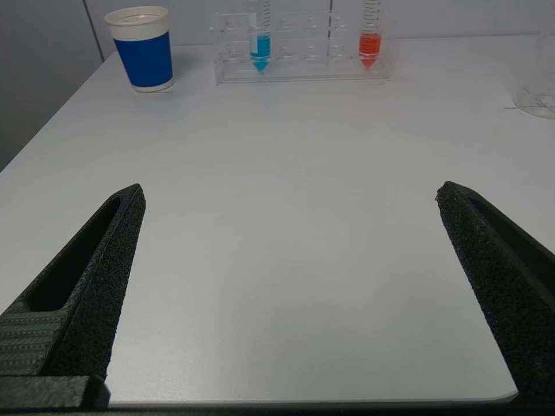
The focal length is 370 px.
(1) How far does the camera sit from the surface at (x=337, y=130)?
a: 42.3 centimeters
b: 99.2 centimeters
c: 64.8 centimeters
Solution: a
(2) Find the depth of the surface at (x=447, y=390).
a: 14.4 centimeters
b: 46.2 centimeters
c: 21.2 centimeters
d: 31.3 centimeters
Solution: c
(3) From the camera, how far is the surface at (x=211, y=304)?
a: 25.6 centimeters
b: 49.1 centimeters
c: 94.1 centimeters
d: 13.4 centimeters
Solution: a
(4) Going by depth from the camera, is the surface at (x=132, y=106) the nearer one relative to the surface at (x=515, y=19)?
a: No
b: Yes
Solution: b
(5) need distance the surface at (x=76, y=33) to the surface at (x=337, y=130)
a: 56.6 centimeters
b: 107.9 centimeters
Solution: a
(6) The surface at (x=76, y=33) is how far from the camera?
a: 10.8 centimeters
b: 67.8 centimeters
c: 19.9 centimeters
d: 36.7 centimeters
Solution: b
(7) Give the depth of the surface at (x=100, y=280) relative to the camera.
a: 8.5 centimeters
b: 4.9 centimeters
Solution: a
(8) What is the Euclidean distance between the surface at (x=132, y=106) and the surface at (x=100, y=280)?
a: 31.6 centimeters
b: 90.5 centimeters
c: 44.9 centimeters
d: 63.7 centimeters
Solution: c
